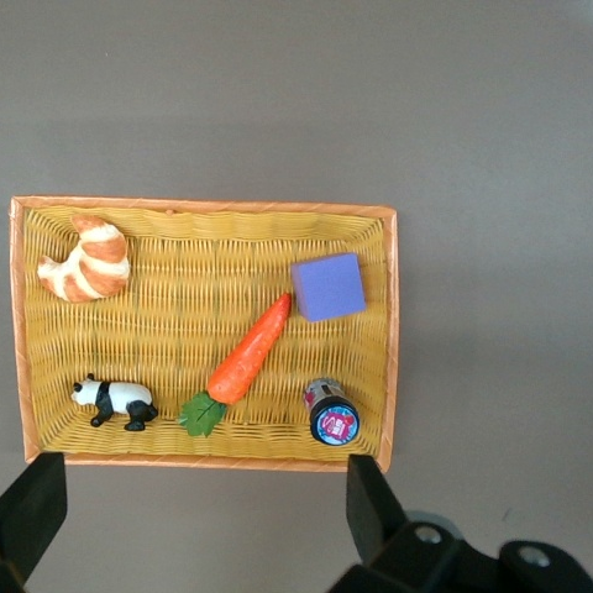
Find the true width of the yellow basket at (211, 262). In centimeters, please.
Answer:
27.5 centimeters
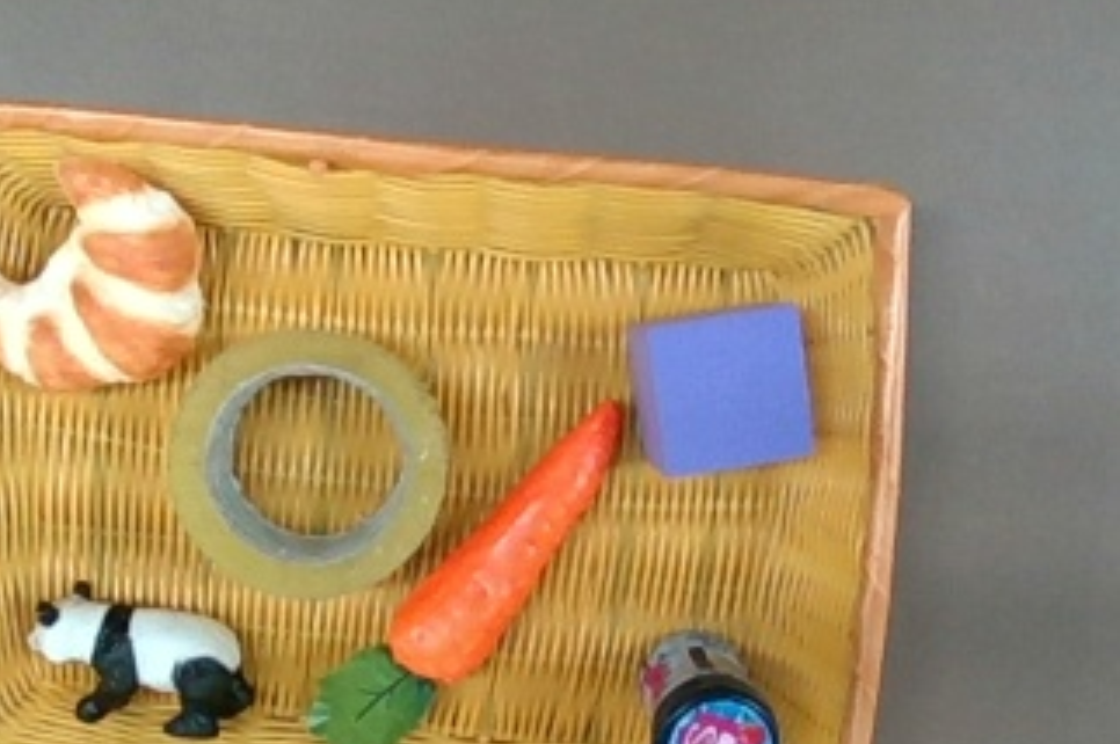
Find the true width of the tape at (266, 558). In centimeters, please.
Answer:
11.3 centimeters
